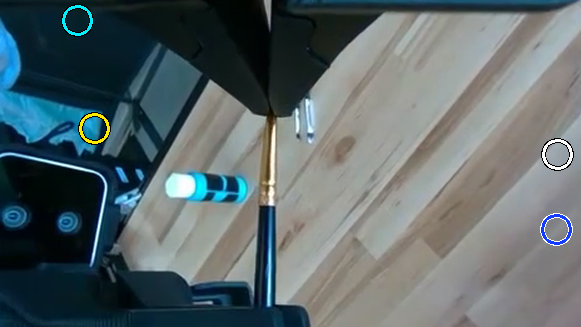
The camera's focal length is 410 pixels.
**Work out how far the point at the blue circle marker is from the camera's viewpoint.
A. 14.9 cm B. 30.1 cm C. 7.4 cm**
B

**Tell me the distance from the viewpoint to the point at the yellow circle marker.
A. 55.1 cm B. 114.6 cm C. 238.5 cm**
C

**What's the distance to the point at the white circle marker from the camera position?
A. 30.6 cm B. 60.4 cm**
A

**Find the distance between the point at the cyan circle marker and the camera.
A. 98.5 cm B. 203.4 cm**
B

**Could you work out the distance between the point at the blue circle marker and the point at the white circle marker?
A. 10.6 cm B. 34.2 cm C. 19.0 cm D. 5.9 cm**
D

